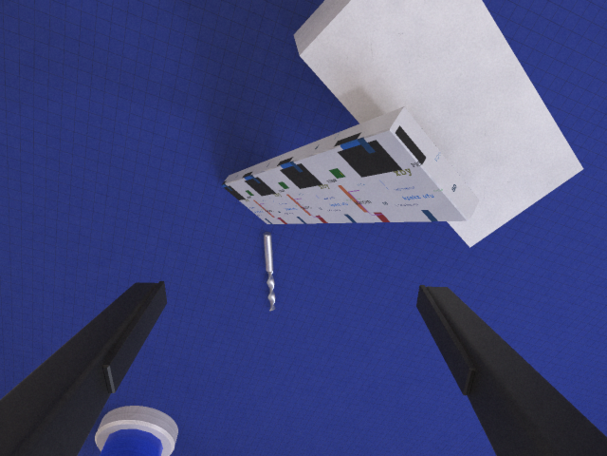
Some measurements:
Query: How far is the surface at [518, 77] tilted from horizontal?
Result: 0 deg
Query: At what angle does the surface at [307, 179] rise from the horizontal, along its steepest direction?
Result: 51 deg
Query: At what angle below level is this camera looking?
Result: 60 deg
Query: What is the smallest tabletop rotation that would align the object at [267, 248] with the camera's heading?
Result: 3 deg
